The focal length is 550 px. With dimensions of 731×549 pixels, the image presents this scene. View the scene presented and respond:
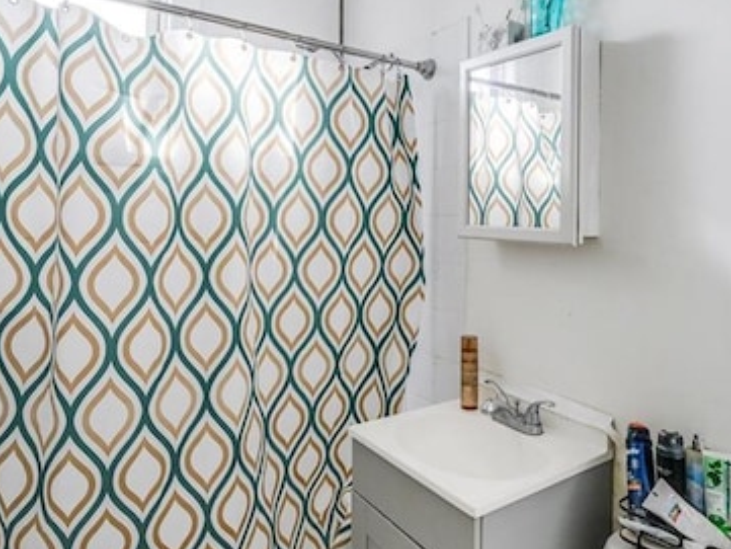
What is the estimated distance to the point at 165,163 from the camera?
4.61 ft

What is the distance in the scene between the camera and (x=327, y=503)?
1.76 metres

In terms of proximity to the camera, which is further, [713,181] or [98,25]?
[98,25]

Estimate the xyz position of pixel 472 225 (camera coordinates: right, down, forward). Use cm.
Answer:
(31, -14, 154)

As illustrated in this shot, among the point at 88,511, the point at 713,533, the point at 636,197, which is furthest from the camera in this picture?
the point at 88,511

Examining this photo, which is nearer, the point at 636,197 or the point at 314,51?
the point at 636,197

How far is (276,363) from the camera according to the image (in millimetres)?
1627

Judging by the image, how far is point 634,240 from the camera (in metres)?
1.20

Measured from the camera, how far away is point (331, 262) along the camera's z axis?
5.48 ft

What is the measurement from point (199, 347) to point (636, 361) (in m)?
1.06

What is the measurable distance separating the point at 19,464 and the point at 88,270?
435mm

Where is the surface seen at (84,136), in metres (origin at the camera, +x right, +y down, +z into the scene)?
(-0.64, -0.32, 1.32)

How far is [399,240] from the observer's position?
5.87 ft

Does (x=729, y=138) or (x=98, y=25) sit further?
(x=98, y=25)

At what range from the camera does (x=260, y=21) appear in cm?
215

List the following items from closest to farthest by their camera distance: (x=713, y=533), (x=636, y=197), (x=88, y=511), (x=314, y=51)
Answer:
1. (x=713, y=533)
2. (x=636, y=197)
3. (x=88, y=511)
4. (x=314, y=51)

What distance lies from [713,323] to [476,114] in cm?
82

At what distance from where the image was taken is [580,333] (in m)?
1.35

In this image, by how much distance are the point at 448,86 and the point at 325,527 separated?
56.3 inches

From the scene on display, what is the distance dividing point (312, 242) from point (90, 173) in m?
0.58

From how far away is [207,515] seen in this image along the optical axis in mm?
1550

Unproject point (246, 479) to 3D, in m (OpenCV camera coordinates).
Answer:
(-0.30, 0.53, 1.59)

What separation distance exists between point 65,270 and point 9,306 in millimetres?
124
